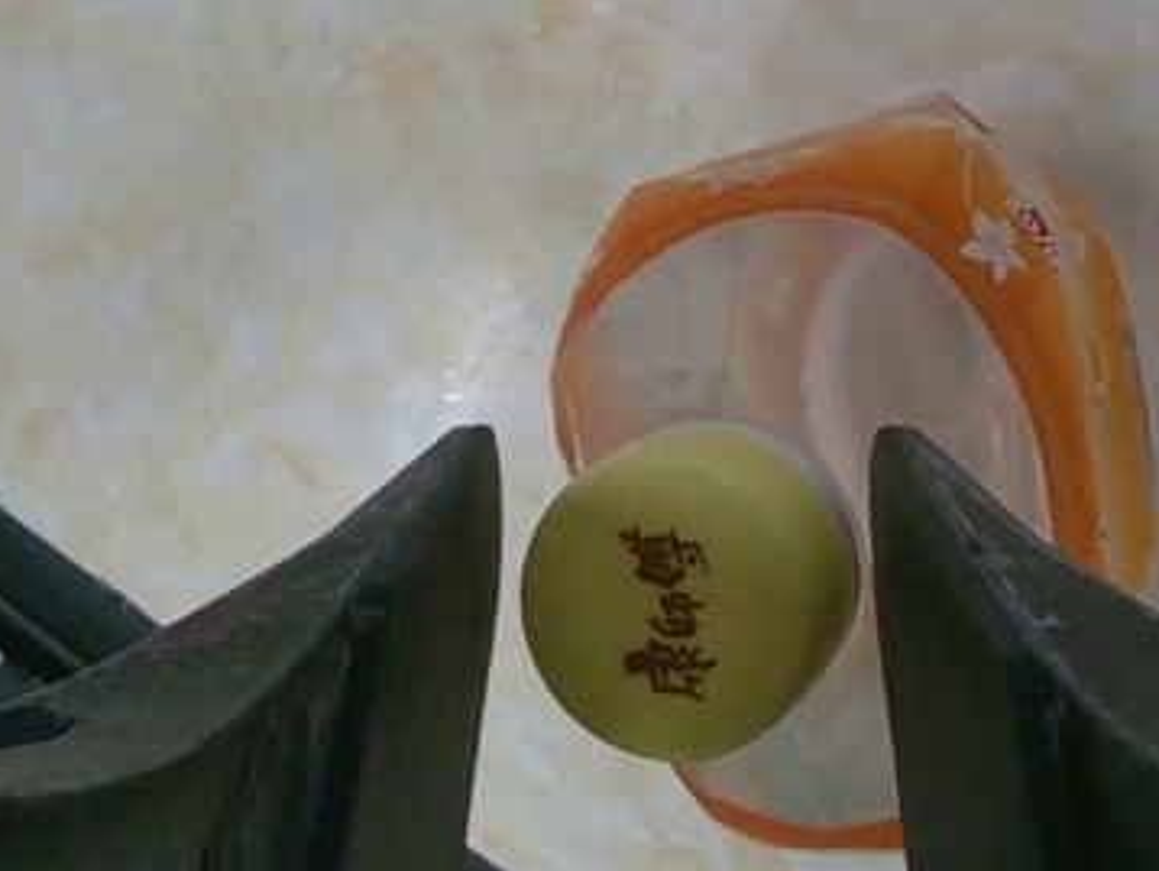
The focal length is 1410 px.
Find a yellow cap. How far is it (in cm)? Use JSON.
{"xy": [687, 568], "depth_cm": 12.9}
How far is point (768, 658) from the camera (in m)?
0.127
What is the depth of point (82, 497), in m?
0.419
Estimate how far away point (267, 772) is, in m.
0.069
